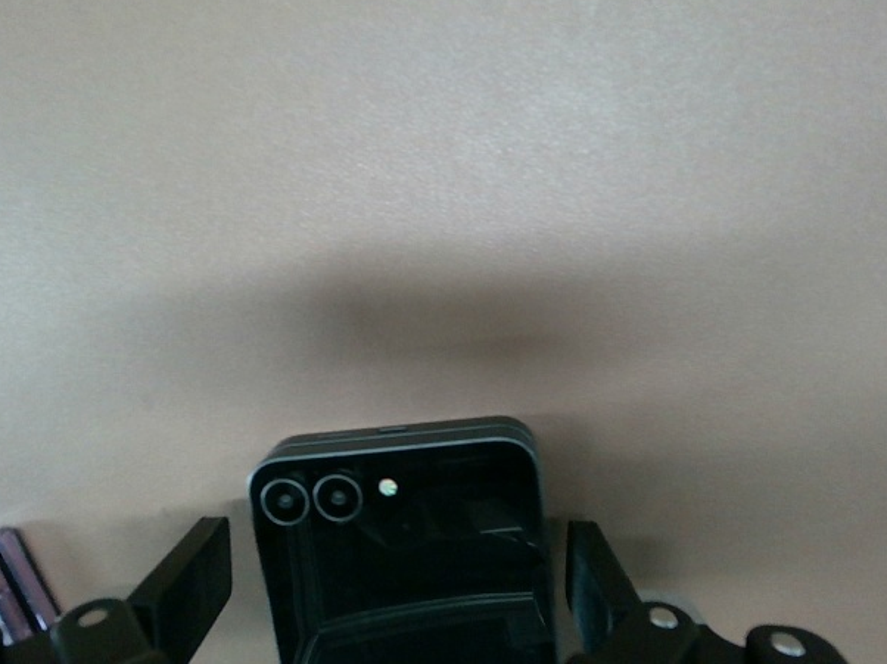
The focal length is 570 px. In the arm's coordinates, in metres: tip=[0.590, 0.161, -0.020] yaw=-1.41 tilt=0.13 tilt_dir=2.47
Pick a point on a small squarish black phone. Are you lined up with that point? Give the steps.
Small squarish black phone: at (400, 546)
Going straight down, the gripper lands at: (400, 532)
Error right in the image ≈ 0.004 m
Error up in the image ≈ 0.011 m (measured in the arm's xy plane; from this camera angle, the point appears below the landing spot)
Image right, in the arm's axes = (cos(yaw), sin(yaw)) = (cos(-1.41), sin(-1.41)) = (0.160, -0.987)
Image up, in the arm's axes = (-sin(yaw), cos(yaw)) = (0.987, 0.160)
Move = error right * image right + error up * image up = 0.004 * (0.160, -0.987) + 0.011 * (0.987, 0.160) = (0.011, -0.002) m
New position = tip + move = (0.590, 0.161) + (0.011, -0.002) = (0.601, 0.159) m
Distance to move = sqrt(0.011^2 + (-0.002)^2) = 0.011 m
Lined up (within 0.02 m)? 0.011 < 0.02, so yes
